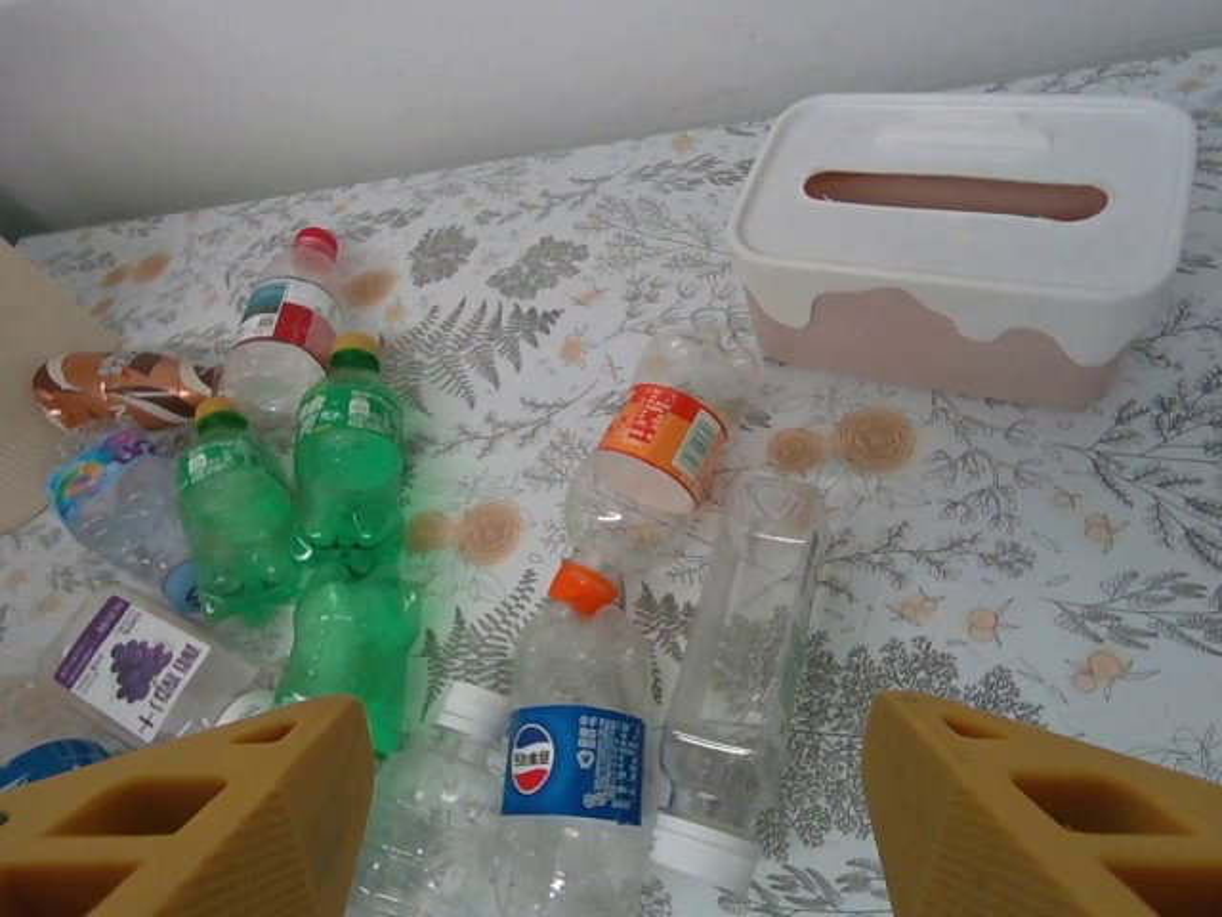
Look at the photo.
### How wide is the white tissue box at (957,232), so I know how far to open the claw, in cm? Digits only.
18.8

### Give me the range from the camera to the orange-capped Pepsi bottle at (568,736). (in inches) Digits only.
11.7

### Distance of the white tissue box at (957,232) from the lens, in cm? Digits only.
33.6

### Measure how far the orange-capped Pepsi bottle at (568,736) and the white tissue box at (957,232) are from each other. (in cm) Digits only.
27.6

